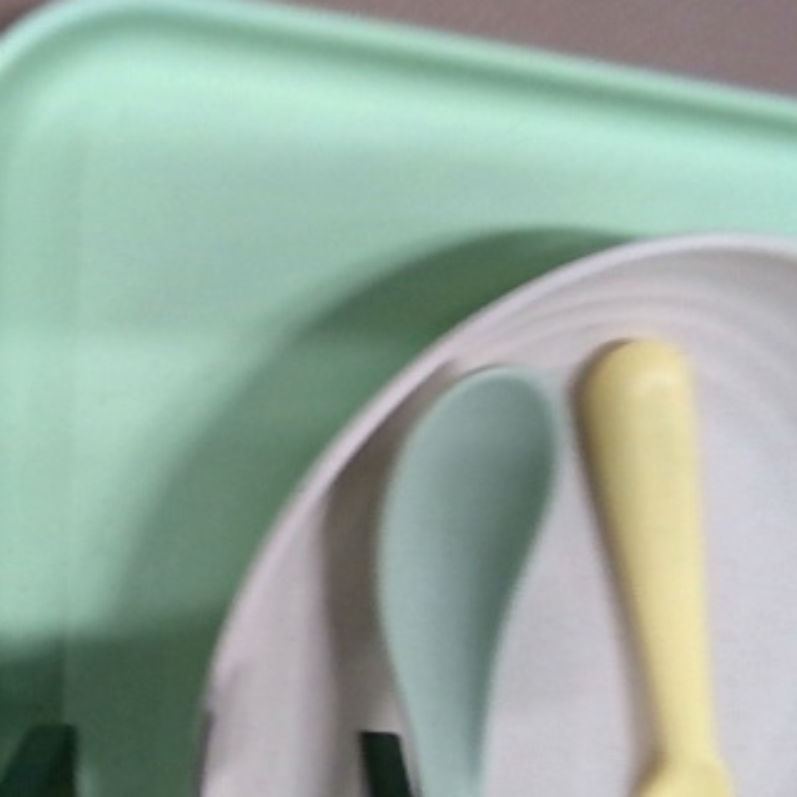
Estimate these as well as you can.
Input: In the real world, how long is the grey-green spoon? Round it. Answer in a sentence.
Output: Tip to tip, the grey-green spoon measures about 7 centimeters.
